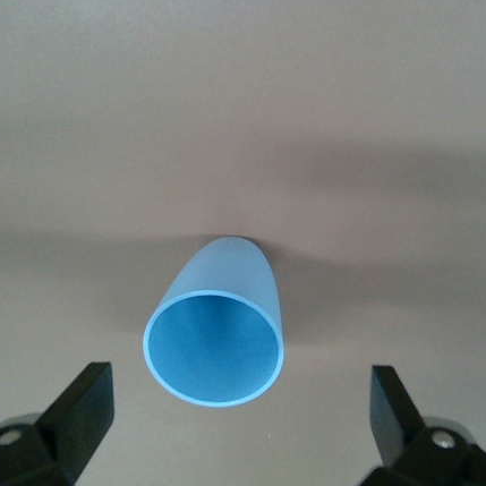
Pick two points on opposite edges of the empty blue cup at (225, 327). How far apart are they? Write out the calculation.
Real size ≈ 10.5 cm
Endpoints: (181, 399), (267, 261)
Size in the image = sqrt((267 - 181)^2 + (399 - 261)^2) = 163 px
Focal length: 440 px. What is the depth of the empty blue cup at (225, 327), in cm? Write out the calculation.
Depth = focal length * real size / size in the image = 440 * 10.5 / 163 = 28.3 cm
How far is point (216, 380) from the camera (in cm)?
26.8
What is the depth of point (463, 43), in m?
0.284
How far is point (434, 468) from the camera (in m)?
0.094
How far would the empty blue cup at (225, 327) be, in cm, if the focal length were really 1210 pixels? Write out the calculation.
Depth = focal length * real size / size in the image = 1210 * 10.5 / 163 = 77.9 cm
